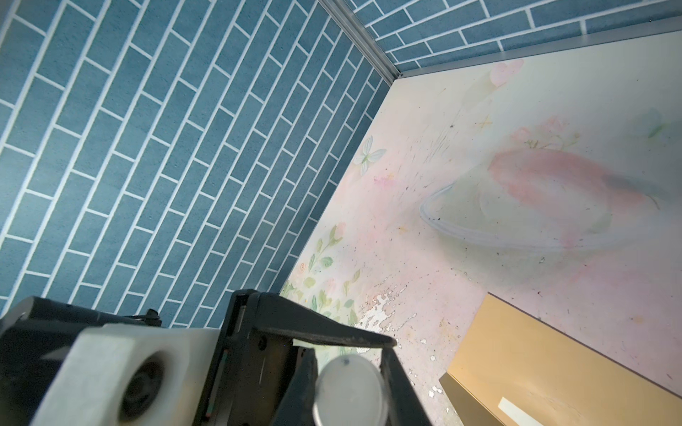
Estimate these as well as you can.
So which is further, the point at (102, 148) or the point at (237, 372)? Seen from the camera, of the point at (102, 148) and the point at (237, 372) the further one is the point at (102, 148).
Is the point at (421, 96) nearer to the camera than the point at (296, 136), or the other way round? Checking the point at (296, 136) against the point at (421, 96), the one with less depth is the point at (421, 96).
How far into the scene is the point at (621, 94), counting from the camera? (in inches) The camera sees the point at (621, 94) at a depth of 11.4 inches.
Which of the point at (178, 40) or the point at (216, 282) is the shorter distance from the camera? Depth-wise, of the point at (178, 40) and the point at (216, 282), the nearer is the point at (178, 40).
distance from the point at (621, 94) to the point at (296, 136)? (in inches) Measured in 3D, the distance from the point at (621, 94) to the point at (296, 136) is 23.3 inches.
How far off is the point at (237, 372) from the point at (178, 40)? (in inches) The real-world distance between the point at (178, 40) and the point at (237, 372) is approximately 24.0 inches.
